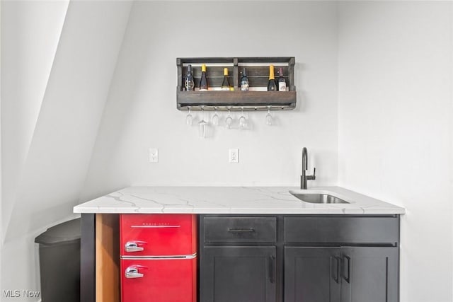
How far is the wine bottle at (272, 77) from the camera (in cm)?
197.7
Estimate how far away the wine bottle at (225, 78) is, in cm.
200.2
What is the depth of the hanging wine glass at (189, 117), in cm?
203.3
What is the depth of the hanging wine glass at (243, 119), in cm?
202.4
